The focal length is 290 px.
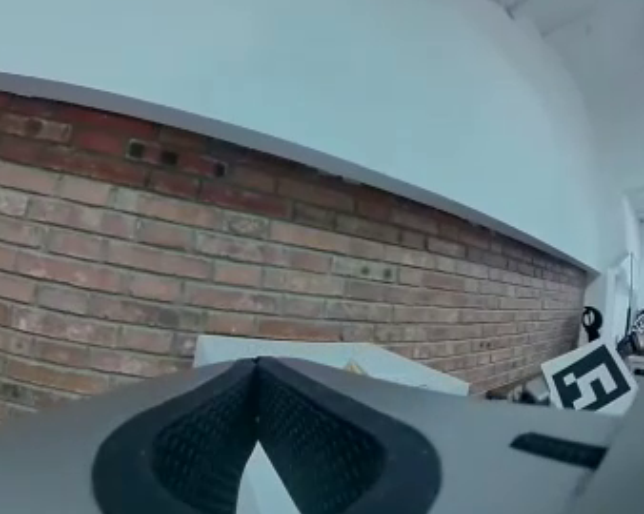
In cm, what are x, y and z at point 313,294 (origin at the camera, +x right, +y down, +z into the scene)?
(-2.1, 9.7, 75.8)

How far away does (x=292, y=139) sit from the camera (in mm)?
562

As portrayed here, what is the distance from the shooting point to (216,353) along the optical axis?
0.497 meters

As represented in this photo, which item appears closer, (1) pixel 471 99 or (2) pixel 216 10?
(2) pixel 216 10

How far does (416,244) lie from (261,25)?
77.7 centimetres

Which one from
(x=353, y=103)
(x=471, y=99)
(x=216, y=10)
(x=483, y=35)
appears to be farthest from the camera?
(x=483, y=35)

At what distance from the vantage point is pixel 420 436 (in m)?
0.067

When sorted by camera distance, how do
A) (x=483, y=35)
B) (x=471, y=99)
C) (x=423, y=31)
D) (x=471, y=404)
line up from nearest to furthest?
(x=471, y=404) < (x=423, y=31) < (x=471, y=99) < (x=483, y=35)

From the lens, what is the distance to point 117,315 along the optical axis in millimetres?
508

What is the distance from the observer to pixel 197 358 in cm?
53.9

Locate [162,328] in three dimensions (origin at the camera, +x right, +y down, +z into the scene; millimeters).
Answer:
(-339, 166, 561)

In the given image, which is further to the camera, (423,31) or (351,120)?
(423,31)

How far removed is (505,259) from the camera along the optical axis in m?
1.302

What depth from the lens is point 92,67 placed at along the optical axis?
1.127 feet

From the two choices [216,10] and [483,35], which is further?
[483,35]

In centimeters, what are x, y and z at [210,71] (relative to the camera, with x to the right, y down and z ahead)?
(-20.5, -36.9, 46.6)

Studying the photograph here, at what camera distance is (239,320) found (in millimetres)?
653

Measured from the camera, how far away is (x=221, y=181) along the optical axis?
2.045 feet

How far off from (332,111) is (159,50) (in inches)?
15.66

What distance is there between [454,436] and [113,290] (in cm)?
63.9

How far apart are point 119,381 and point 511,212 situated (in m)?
1.356

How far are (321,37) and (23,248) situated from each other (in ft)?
2.813

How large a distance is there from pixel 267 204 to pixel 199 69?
0.348 meters
